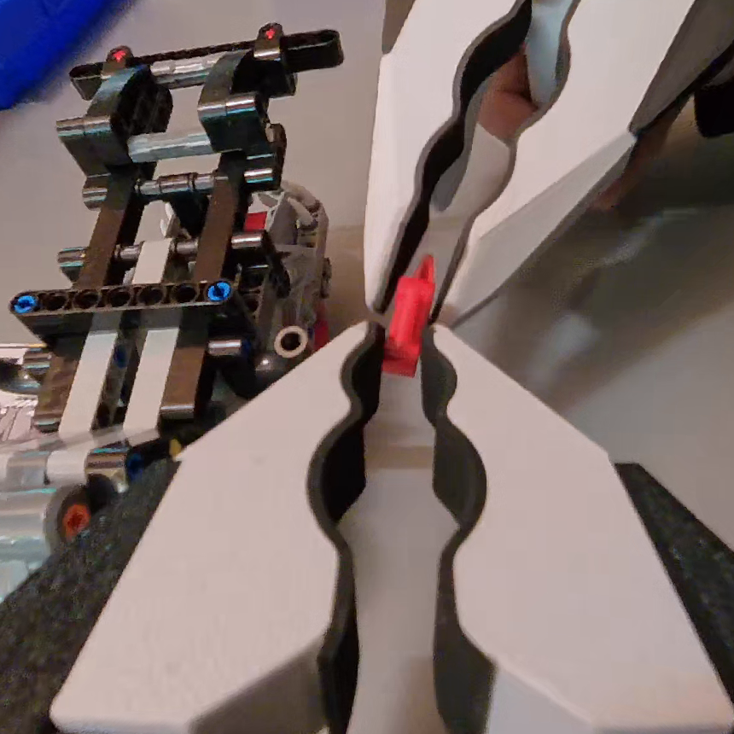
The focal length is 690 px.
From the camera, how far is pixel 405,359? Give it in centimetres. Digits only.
15.0

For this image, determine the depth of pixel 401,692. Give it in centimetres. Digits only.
16.9

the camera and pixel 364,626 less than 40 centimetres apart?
Yes

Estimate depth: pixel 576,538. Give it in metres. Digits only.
0.082

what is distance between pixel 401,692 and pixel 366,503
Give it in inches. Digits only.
2.2

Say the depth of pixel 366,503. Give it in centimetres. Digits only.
20.6

